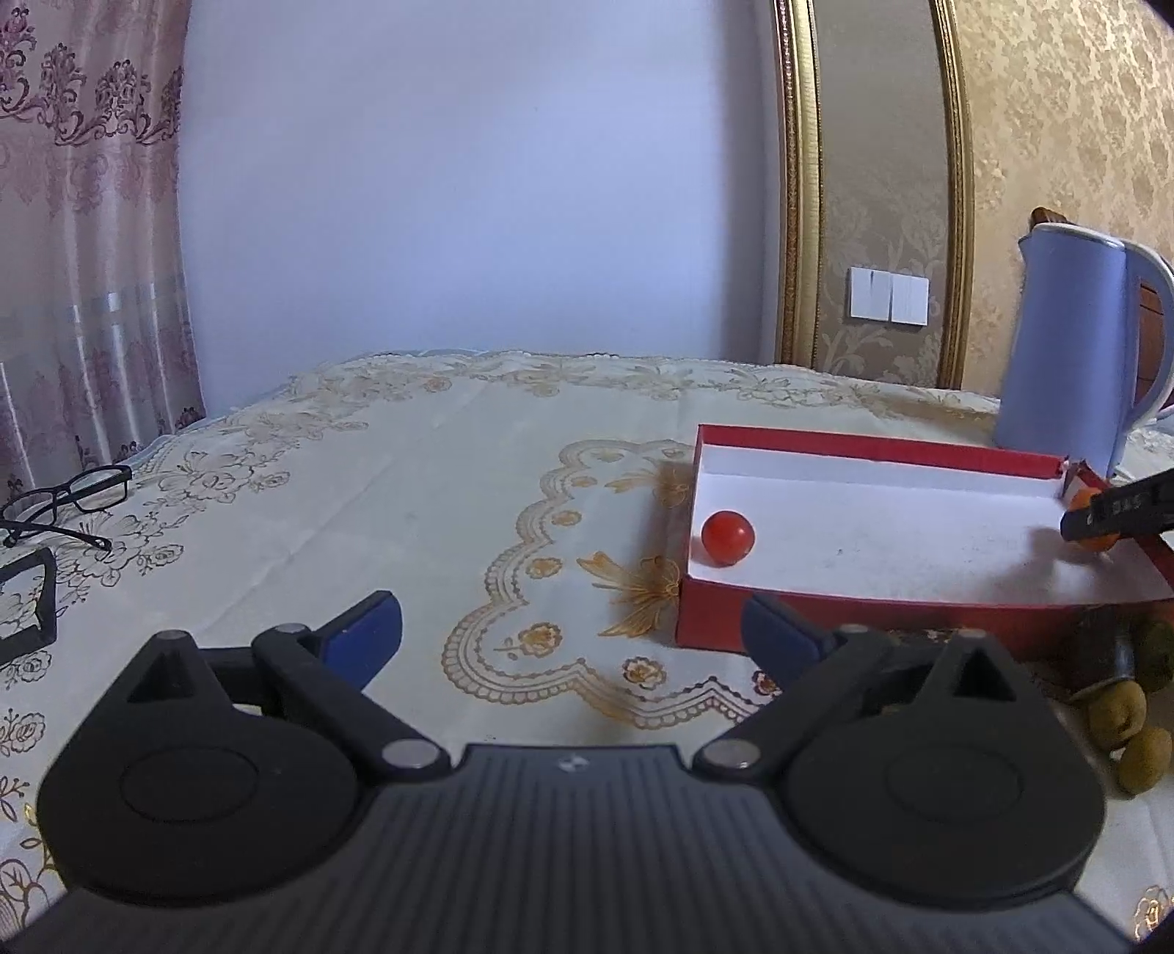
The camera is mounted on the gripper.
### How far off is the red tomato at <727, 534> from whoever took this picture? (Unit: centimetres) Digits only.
25.9

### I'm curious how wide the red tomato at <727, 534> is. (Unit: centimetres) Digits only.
2.6

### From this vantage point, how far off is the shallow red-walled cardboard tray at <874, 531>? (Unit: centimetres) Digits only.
28.6

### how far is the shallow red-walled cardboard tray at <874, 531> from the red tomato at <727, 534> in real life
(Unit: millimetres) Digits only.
106

